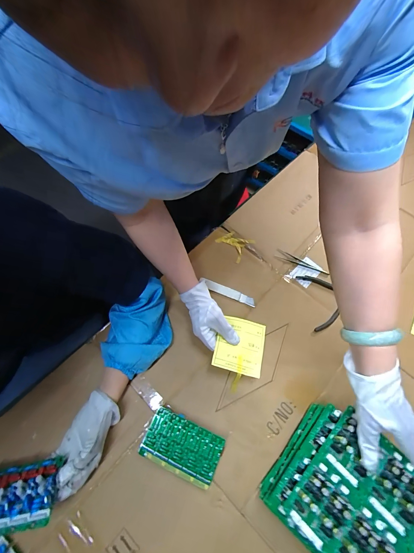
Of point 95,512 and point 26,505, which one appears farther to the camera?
point 95,512

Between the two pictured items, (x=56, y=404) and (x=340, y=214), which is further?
(x=56, y=404)

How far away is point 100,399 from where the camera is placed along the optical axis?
0.416 m

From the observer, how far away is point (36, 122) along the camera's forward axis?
0.644 feet

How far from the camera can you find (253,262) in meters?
0.593

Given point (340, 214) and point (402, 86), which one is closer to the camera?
point (402, 86)

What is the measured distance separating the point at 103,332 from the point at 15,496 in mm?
259

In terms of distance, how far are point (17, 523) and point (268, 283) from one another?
565mm

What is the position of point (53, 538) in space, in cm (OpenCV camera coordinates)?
(-24.0, 40.9, 38.0)

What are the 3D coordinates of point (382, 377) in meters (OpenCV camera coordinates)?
(0.218, 0.125, 0.301)

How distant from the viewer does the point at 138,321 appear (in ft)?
1.507

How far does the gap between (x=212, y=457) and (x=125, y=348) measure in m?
0.236

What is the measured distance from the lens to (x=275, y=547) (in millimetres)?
391

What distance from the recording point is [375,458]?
32.5 centimetres

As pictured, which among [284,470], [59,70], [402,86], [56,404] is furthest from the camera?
[56,404]

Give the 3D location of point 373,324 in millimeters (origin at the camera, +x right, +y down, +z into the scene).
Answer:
(202, 58, 295)

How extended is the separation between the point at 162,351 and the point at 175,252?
7.45 inches

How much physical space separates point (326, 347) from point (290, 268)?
0.195m

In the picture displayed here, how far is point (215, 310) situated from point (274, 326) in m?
0.155

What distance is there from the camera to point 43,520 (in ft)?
1.063

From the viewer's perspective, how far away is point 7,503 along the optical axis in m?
0.329

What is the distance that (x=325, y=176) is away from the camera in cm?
30.5

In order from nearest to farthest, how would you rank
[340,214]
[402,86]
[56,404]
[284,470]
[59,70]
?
[59,70] → [402,86] → [340,214] → [284,470] → [56,404]
